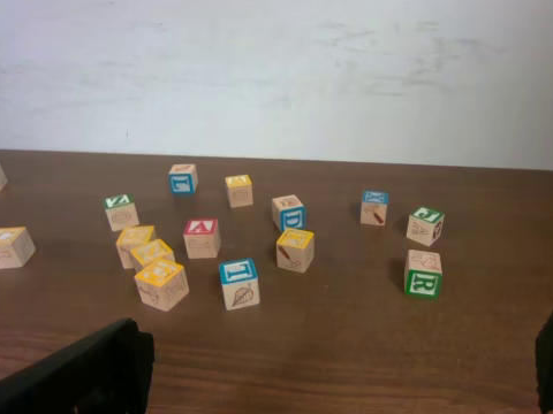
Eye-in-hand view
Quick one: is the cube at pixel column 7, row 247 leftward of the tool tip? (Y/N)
Y

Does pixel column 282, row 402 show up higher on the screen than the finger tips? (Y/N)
N

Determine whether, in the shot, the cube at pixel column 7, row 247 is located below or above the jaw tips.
above

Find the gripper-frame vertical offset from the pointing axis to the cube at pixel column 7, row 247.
11.6 centimetres down

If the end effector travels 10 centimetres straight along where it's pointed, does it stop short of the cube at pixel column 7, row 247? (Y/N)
Y

